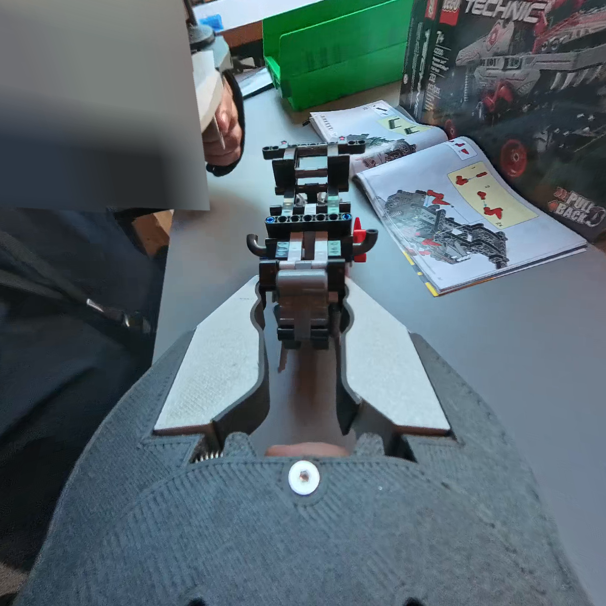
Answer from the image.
**Question:** Which has the larger depth value, the green bin at x=328, y=56 or the black Lego chassis at x=308, y=223?
**Answer:** the green bin

**Question:** which is nearer, the point at x=553, y=307 or the open instruction booklet at x=459, y=210
**Answer:** the point at x=553, y=307

**Question:** how far away is the black Lego chassis at x=308, y=223 from the green bin at x=328, y=56
Round it. Write numbers in words.
**Answer:** forty-three centimetres

